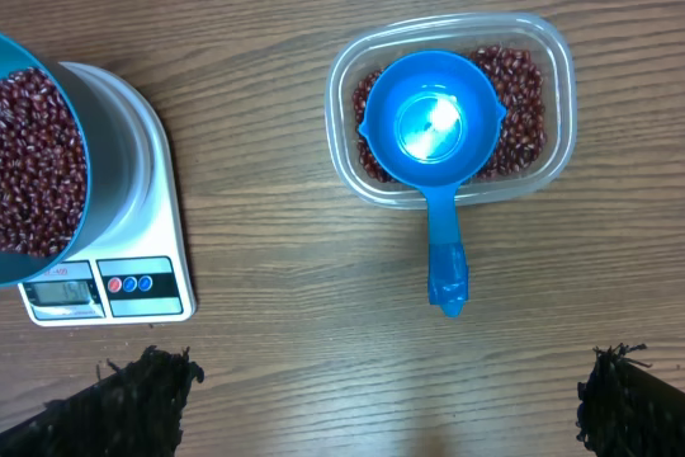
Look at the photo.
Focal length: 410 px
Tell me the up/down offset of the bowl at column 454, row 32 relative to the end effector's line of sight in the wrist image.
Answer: Jog 3.0 inches up.
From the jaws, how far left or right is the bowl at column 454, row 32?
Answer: My estimate is 1.5 inches to the right.
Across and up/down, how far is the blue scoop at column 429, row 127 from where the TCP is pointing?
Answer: 1.0 inches to the right and 0.5 inches up, roughly.
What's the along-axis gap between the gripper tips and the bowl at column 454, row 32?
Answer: Still 8.6 inches.
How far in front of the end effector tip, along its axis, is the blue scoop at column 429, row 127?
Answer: Roughly 9.1 inches.
